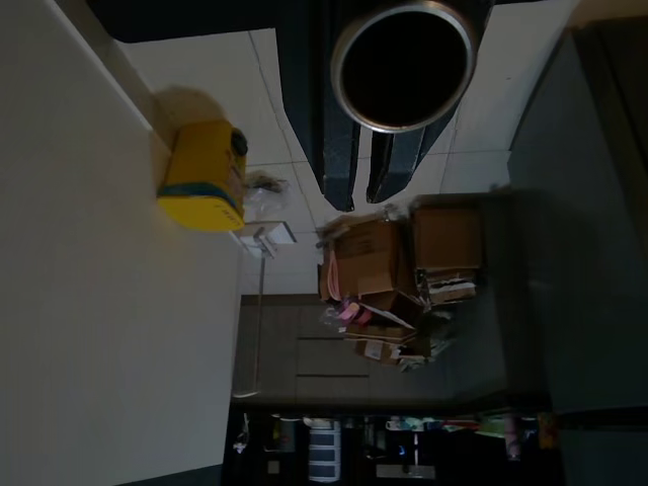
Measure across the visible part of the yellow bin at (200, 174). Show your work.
Physical size ≈ 21.9 cm
Edge pixels: (167, 173), (243, 176)
Size in pixels = √((243 - 167)² + (176 - 173)²) = 76 px
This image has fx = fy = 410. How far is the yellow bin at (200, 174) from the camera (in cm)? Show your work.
Depth = focal length × physical size / size in pixels = 410 × 21.9 / 76 = 118.1 cm
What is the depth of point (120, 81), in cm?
97.7
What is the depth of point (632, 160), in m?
0.720
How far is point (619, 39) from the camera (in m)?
0.844
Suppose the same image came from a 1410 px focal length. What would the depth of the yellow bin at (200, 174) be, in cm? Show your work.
Depth = focal length × physical size / size in pixels = 1410 × 21.9 / 76 = 406.3 cm
